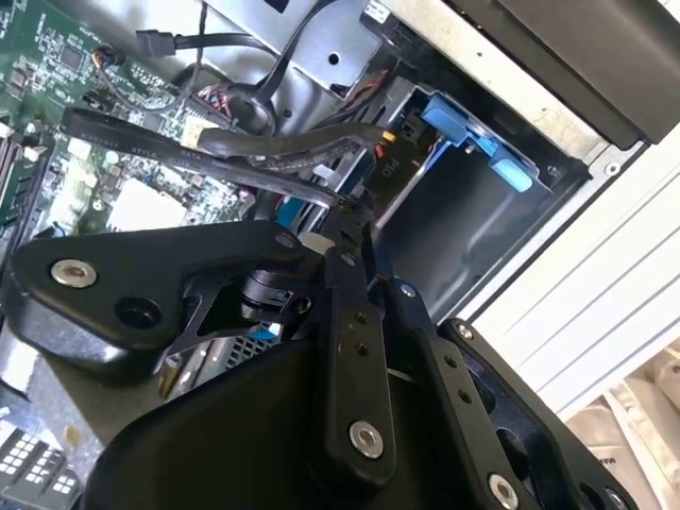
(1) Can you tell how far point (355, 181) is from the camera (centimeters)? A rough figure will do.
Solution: 17cm
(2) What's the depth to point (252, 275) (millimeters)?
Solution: 102mm
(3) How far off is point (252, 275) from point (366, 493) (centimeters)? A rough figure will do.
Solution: 6cm
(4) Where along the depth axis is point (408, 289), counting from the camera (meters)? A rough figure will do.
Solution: 0.12m
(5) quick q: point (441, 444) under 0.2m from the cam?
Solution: yes
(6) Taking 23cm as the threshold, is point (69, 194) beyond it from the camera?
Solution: yes
